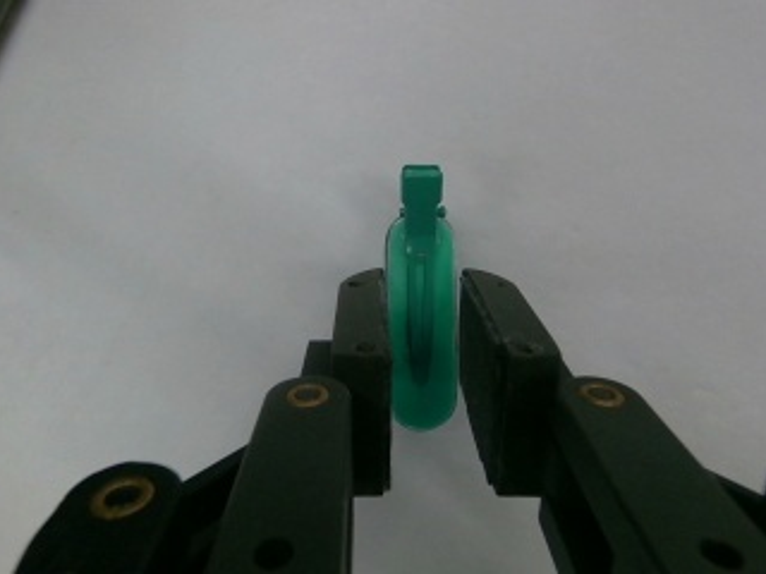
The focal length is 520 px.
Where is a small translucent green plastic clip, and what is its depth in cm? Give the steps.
Location: (420, 235)
Opposite edges: (421, 166), (421, 429)
Size in the image = 429 - 166 = 263 px
Real size ≈ 4.8 cm
Depth = focal length * real size / size in the image = 520 * 4.8 / 263 = 9.5 cm
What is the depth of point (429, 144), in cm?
12.7
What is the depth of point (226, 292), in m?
0.134
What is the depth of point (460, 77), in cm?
12.6
